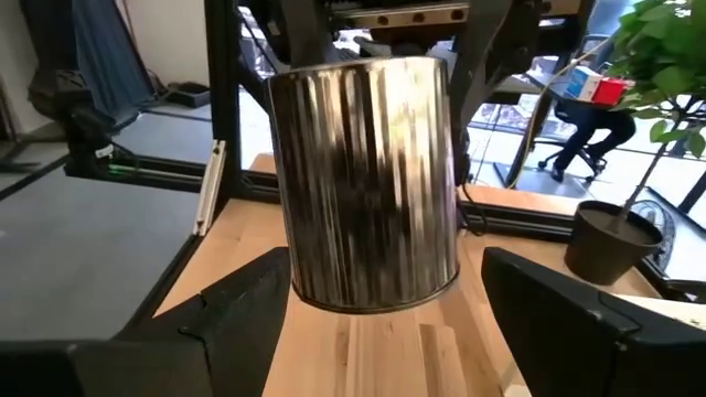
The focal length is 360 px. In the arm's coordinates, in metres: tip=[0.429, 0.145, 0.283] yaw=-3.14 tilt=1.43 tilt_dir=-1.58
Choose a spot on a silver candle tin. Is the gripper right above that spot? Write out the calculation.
Silver candle tin: at (364, 182)
Going straight down, the gripper lands at: (391, 277)
Offset right in the picture ≈ -0.011 m
Offset up in the picture ≈ 0.011 m
Picture right, in the arm's axes = (cos(yaw), sin(yaw)) = (cos(-3.14), sin(-3.14)) = (-1.000, -0.002)
Picture up, in the arm's axes = (-sin(yaw), cos(yaw)) = (0.002, -1.000)
Move = offset right × picture right + offset up × picture up = -0.011 × (-1.000, -0.002) + 0.011 × (0.002, -1.000) = (0.011, -0.011) m
New position = tip + move = (0.429, 0.145) + (0.011, -0.011) = (0.440, 0.134) m
Distance to move = √(0.011² + (-0.011)²) = 0.016 m
Lined up (within 0.02 m)? 0.016 < 0.02, so yes
